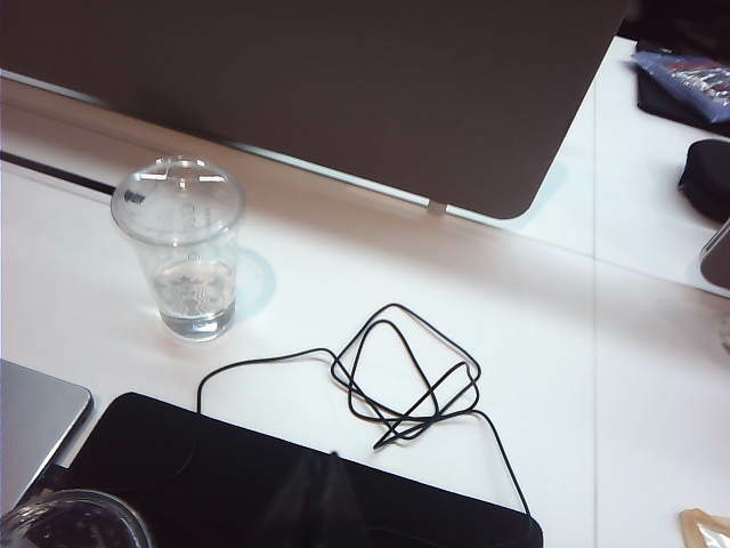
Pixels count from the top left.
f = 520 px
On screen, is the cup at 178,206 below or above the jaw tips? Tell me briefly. In the photo, the cup at 178,206 is above the jaw tips.
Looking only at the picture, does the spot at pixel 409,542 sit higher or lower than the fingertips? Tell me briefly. In the picture, the spot at pixel 409,542 appears lower than the fingertips.
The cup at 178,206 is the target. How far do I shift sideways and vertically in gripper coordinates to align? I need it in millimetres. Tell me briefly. Go 143 millimetres to the left and 81 millimetres down.
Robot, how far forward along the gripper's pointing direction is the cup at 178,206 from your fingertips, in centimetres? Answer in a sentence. Measured along the approach axis, the fingertips are short of the cup at 178,206 by 29.6 centimetres.
